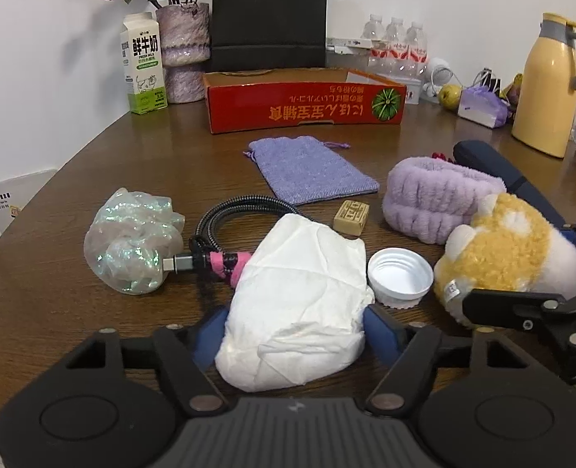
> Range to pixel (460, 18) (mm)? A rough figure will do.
649
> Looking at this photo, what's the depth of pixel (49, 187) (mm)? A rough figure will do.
316
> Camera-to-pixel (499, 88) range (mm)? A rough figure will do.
693
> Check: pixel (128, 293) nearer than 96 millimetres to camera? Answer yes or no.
No
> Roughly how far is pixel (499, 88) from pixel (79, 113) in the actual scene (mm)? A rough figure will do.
1233
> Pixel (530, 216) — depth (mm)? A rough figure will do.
153
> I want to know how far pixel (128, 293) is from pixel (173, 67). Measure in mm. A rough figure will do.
607
